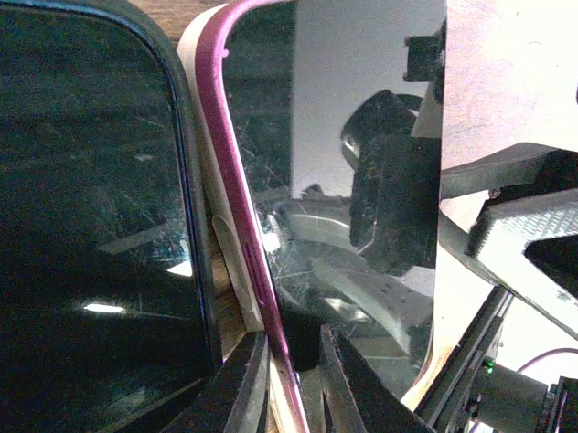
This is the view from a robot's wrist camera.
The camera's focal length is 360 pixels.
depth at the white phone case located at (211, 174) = 2.9 inches
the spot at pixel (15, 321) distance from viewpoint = 2.3 inches
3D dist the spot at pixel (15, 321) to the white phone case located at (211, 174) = 1.6 inches
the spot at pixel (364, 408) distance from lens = 2.2 inches
